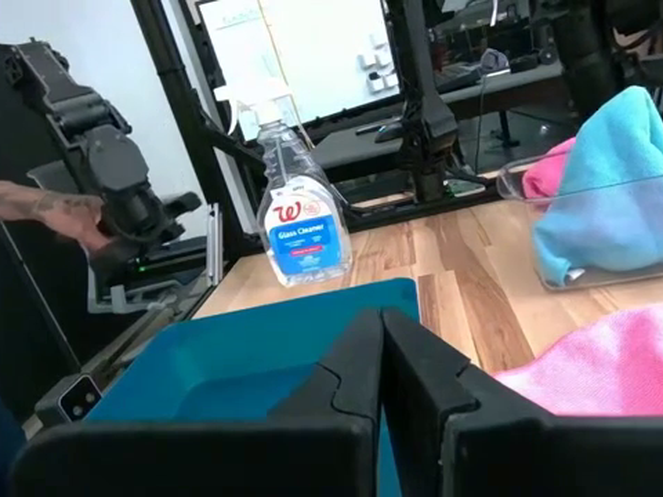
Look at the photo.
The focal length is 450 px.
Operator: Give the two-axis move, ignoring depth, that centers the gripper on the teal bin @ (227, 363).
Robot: left by 12.6 centimetres and down by 21.1 centimetres
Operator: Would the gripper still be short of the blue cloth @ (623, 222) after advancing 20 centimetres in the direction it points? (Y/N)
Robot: Y
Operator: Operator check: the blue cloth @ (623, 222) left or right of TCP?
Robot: right
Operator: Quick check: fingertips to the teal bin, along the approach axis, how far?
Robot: roughly 28.7 centimetres
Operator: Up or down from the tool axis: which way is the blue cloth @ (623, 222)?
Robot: down
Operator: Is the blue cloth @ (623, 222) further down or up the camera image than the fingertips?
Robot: up
